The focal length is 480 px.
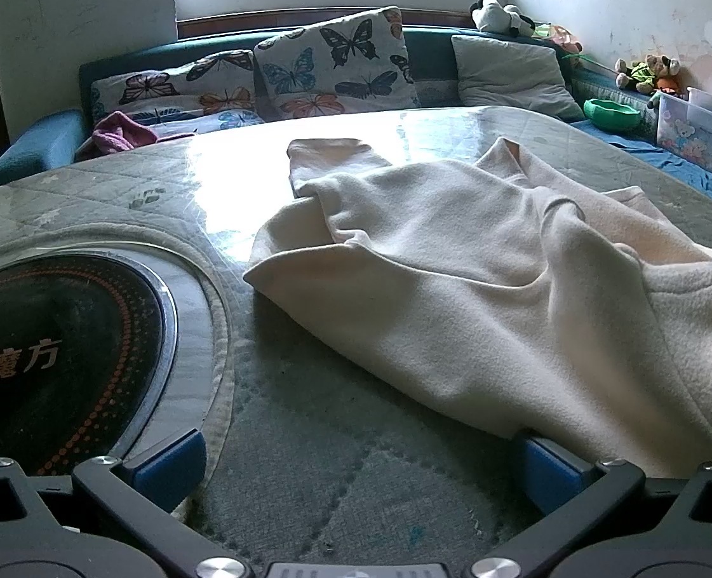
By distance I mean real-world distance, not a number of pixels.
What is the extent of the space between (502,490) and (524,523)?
0.01 meters

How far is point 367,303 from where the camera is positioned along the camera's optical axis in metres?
0.19

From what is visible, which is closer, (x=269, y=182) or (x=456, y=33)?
(x=269, y=182)

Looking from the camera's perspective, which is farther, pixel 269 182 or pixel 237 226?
pixel 269 182

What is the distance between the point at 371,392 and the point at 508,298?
0.215 ft

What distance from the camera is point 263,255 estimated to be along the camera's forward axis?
242 millimetres

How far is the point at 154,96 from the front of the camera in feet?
4.78

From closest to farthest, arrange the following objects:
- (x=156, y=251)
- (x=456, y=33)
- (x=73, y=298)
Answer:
(x=73, y=298)
(x=156, y=251)
(x=456, y=33)

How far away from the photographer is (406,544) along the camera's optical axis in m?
0.13

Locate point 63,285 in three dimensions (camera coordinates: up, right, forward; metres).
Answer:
(0.005, -0.180, 0.252)

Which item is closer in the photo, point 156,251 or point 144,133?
point 156,251

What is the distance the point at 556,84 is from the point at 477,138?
1901 mm

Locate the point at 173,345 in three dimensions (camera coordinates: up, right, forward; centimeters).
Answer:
(-2.5, -8.5, 20.7)

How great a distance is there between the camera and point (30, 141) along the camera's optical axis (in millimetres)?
1075

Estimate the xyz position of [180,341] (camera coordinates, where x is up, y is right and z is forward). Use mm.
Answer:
(-24, -82, 210)

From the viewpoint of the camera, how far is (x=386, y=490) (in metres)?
0.14

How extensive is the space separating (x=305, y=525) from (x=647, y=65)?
2.41 m

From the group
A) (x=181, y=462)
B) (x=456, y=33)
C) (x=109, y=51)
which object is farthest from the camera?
(x=456, y=33)

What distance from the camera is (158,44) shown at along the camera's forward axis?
62.16 inches

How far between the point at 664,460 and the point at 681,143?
2011 millimetres

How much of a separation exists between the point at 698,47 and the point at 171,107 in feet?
7.32

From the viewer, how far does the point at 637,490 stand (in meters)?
0.08

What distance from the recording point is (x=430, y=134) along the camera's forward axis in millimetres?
470
